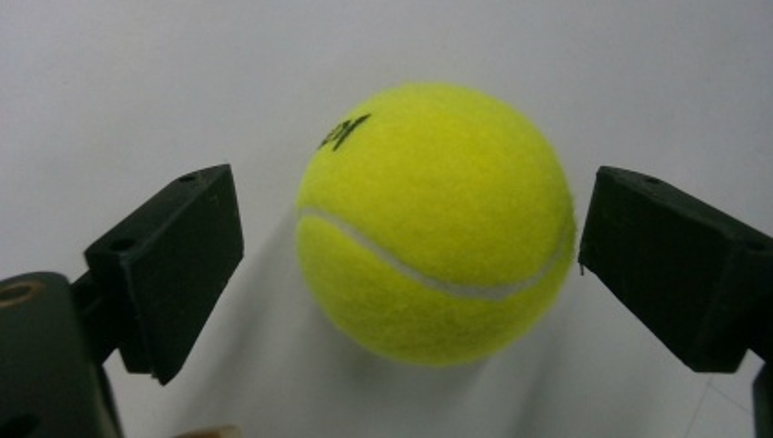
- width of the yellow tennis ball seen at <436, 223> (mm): 57
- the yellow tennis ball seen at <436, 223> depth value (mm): 68
